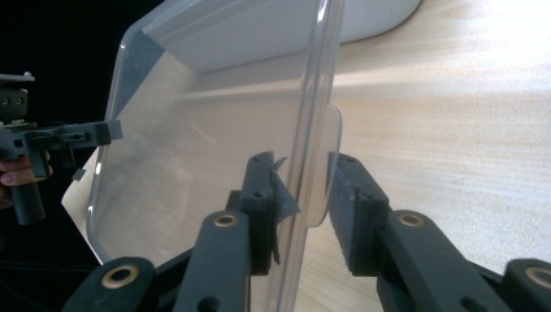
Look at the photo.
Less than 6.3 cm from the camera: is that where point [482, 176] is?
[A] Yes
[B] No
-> B
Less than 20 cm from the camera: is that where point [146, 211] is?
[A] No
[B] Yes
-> A
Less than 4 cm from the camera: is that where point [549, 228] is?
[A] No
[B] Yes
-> A
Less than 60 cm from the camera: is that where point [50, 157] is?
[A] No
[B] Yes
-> B
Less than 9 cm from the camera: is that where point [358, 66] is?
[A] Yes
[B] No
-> B
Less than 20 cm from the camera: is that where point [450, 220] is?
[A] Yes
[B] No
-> A
